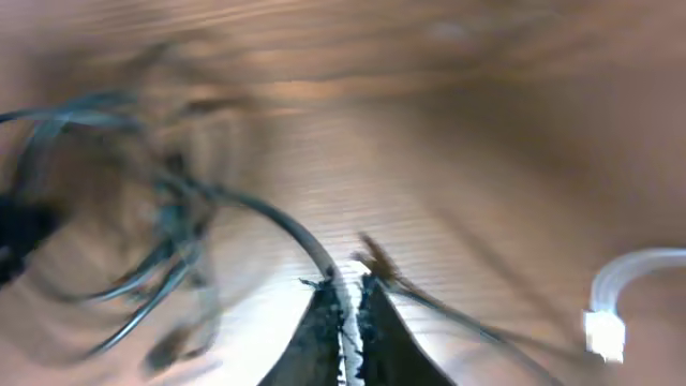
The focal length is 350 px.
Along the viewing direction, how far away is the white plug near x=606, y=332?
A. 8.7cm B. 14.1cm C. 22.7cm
C

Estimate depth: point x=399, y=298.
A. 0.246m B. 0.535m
A

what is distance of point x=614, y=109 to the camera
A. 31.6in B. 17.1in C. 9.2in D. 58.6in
C

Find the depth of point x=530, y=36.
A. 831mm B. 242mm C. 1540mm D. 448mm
B

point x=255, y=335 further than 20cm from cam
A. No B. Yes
B

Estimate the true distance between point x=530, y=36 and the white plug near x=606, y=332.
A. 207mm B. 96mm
A

